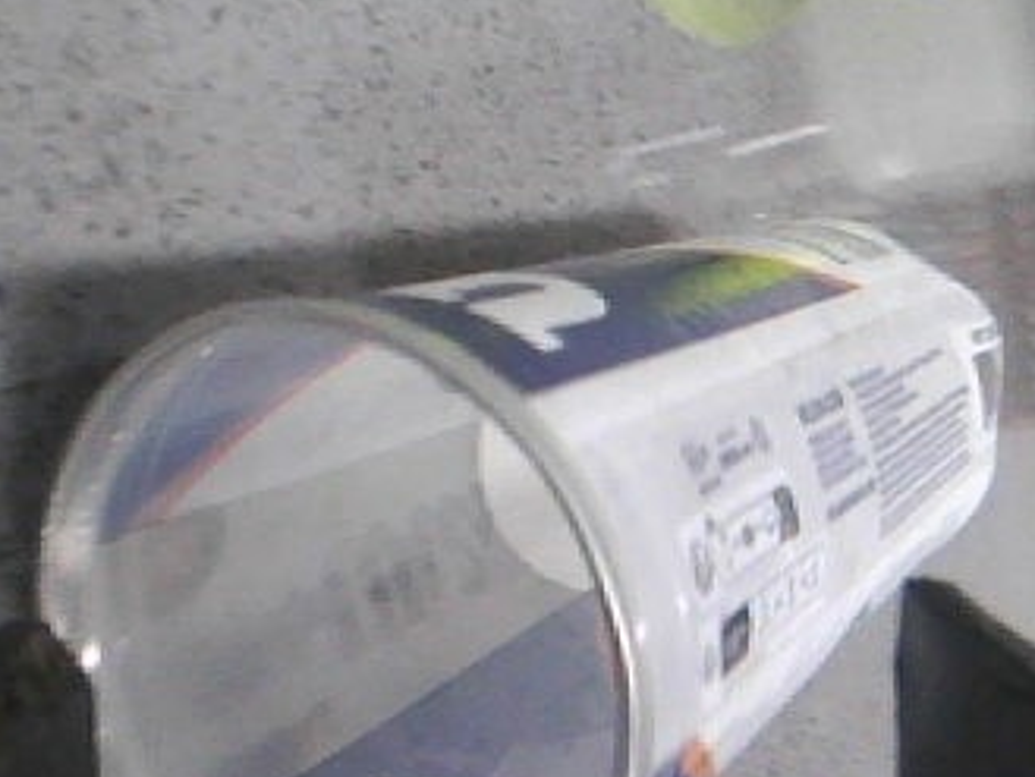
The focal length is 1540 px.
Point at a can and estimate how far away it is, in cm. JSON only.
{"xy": [426, 630], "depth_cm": 23.0}
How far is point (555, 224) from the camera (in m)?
0.30
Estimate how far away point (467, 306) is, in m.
0.16
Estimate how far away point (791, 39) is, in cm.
44.3
